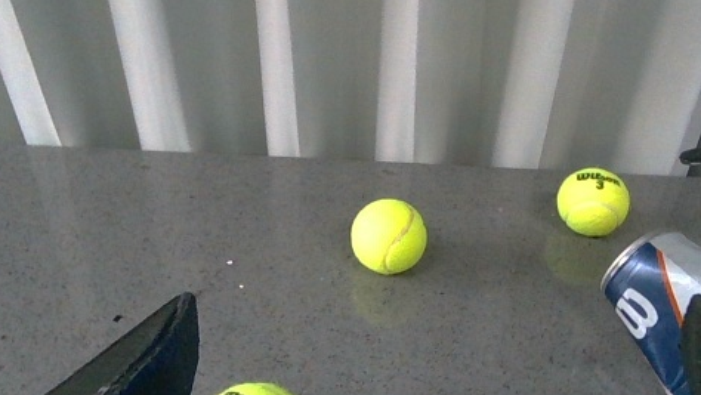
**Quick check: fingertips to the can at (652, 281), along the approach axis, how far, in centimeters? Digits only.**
20.9

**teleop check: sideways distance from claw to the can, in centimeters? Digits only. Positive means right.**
15.9

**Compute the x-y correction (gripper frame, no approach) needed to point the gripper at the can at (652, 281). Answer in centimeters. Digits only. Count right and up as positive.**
15.9, -15.7

